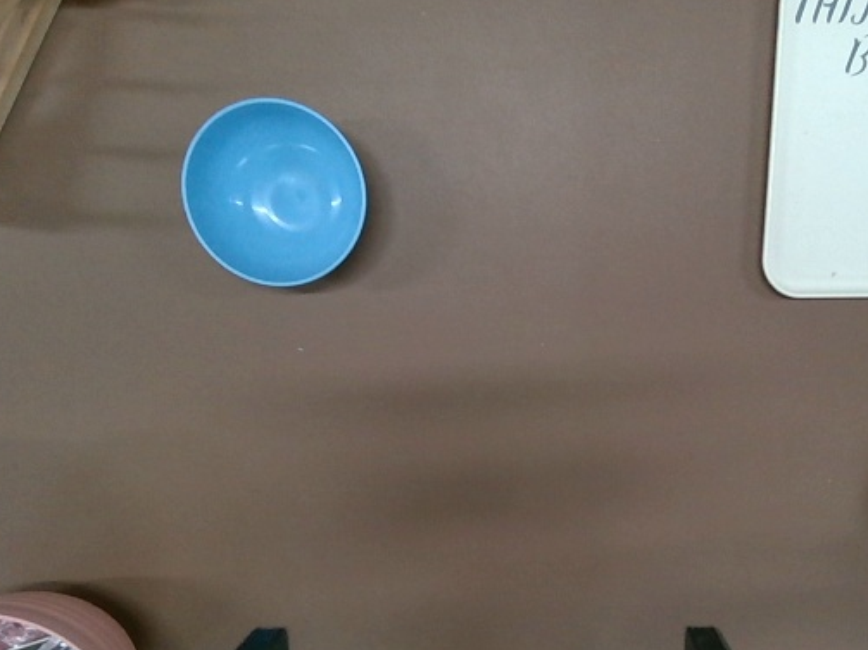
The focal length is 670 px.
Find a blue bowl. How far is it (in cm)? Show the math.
Location: (271, 175)
Endpoints: (273, 99), (273, 285)
Size in pixels = 285 - 99 = 186 px
True size: about 13.5 cm
Depth = focal length * true size / size in pixels = 670 * 13.5 / 186 = 48.6 cm
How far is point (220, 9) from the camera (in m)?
0.503
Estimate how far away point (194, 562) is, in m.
0.607
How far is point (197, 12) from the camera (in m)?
0.503
